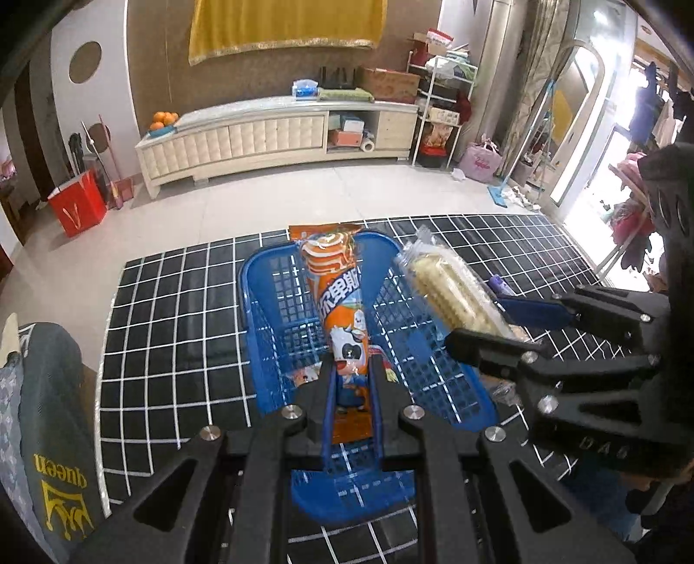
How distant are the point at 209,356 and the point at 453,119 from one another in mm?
1825

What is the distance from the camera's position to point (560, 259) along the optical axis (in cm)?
53.5

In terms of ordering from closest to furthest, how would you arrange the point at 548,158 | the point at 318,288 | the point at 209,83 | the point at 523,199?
the point at 318,288
the point at 209,83
the point at 523,199
the point at 548,158

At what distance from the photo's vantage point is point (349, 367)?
0.355ft

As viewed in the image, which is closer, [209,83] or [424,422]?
[424,422]

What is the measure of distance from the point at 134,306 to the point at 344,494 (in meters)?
0.428

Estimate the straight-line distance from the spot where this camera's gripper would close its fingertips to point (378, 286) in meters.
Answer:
0.215

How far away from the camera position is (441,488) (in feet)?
0.152

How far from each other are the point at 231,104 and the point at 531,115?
6.775ft

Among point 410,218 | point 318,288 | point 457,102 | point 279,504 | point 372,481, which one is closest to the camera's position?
point 279,504

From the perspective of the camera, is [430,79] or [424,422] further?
[430,79]

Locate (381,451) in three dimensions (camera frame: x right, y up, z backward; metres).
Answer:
(0.009, -0.046, -0.067)

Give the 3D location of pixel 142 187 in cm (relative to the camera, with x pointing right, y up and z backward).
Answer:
(-146.3, 72.8, -132.6)

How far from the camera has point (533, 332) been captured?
0.390 m

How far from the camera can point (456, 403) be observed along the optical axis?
220mm

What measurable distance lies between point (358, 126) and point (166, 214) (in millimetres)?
1222

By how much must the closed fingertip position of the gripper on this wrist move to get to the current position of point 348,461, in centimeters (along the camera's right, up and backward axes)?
(-0.2, -15.8, -12.8)

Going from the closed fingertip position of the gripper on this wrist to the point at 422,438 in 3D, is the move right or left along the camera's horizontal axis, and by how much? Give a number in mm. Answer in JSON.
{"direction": "right", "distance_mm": 21}

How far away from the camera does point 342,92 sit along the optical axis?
47.59 inches

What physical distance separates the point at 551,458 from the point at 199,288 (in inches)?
24.19

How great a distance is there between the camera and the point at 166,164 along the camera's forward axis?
1.121 m

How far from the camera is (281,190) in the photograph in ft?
4.324

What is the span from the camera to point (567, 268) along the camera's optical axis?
20.36 inches

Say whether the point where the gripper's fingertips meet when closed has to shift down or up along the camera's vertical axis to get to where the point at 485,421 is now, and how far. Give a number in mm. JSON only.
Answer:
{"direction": "down", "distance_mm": 75}

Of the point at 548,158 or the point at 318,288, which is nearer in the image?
the point at 318,288

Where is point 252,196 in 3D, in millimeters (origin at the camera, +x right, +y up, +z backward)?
(-521, 500, -1274)

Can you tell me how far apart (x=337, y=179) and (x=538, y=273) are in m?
1.218
